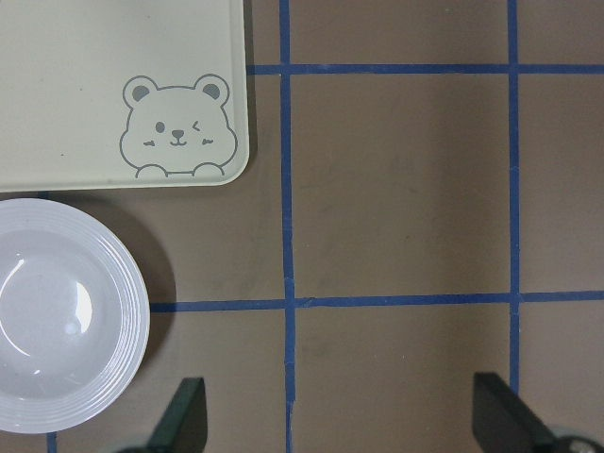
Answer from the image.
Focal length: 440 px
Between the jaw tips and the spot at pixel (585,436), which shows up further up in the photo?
the jaw tips
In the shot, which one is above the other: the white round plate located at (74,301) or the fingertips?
the white round plate located at (74,301)
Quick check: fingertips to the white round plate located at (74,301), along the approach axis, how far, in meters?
0.273 meters
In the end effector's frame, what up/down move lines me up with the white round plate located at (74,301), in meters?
down 0.048 meters
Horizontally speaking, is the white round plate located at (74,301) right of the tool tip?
nope
